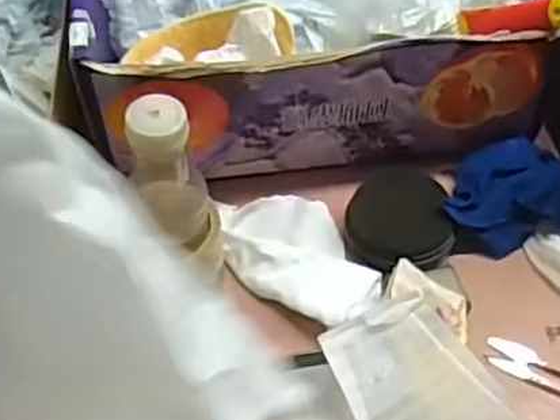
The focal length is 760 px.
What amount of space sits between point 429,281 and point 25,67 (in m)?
0.426

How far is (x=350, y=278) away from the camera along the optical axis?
62.0 cm

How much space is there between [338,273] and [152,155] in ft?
0.635

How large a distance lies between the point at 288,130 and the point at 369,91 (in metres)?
0.076

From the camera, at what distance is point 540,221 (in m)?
0.649

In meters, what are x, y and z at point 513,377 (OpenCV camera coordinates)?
(0.181, 0.130, 0.579)

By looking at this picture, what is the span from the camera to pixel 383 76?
63.2cm

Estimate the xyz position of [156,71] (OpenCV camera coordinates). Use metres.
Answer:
(-0.094, -0.103, 0.595)

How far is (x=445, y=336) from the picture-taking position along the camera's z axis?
46.4cm

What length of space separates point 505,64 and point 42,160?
52.4cm

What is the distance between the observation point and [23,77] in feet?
2.390

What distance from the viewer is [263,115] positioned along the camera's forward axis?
64.8cm

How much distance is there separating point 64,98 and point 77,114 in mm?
17

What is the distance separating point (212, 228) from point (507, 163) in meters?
0.263

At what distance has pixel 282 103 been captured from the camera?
2.093 ft

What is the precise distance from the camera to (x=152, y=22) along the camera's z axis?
0.698 meters

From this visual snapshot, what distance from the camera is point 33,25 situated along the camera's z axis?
2.484ft

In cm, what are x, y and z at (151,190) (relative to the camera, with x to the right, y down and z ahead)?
(-9.3, -1.3, 55.4)
